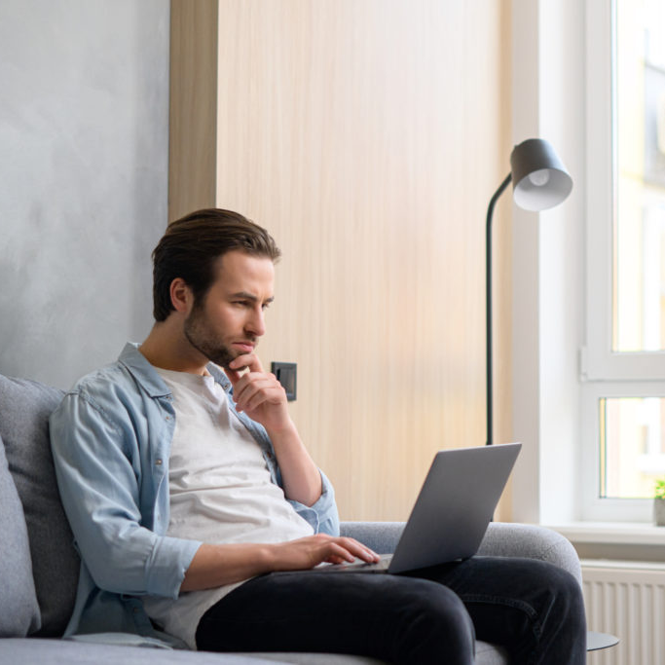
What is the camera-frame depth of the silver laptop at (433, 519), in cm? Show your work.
Edges: (316, 570), (521, 445)
Actual size across the view ≈ 38.2 cm
Apparent size = √((521 - 316)² + (570 - 445)²) = 240 px
Focal length ≈ 1040 px
Distance = focal length · actual size / apparent size = 1040 · 38.2 / 240 = 165.5 cm
